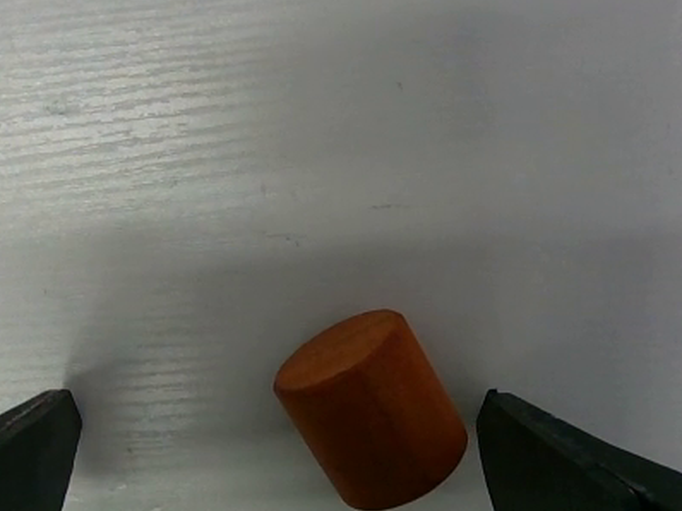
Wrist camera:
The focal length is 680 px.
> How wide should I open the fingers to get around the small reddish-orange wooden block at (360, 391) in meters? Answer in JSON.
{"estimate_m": 0.028}
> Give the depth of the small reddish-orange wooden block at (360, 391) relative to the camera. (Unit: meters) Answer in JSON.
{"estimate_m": 0.121}
